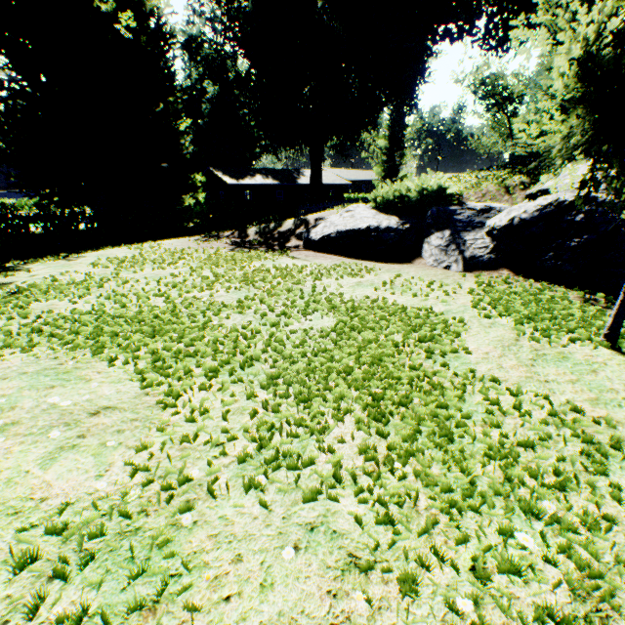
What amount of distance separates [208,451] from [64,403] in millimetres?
1466

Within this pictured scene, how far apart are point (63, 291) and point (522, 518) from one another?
7703 mm

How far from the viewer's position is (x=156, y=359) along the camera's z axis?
12.1 feet

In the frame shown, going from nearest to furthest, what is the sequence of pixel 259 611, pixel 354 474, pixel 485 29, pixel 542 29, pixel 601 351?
pixel 259 611, pixel 354 474, pixel 542 29, pixel 601 351, pixel 485 29

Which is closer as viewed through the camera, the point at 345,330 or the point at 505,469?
the point at 505,469

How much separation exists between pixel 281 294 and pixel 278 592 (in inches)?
187

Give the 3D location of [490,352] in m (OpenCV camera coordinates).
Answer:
(2.19, 0.49, 3.84)

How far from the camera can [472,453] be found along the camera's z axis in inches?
91.4

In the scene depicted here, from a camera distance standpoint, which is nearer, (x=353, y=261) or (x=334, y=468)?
(x=334, y=468)

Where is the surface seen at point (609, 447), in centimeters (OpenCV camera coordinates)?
(230, 104, 241)

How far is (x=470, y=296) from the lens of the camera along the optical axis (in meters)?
5.81

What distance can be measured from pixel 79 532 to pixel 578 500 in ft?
10.0

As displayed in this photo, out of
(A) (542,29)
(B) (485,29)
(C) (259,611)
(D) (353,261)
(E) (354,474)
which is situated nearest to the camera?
(C) (259,611)

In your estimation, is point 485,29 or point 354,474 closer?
point 354,474

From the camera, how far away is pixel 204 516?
1.94m

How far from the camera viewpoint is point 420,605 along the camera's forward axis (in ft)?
4.97

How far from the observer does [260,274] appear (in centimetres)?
722

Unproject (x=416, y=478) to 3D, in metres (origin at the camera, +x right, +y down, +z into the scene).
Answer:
(0.72, 1.14, 2.16)

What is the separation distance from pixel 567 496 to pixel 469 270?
628 cm

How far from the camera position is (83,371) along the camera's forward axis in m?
3.43

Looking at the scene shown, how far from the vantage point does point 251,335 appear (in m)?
4.21

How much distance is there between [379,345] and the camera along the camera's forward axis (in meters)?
3.87

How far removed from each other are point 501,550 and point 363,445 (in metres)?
1.01
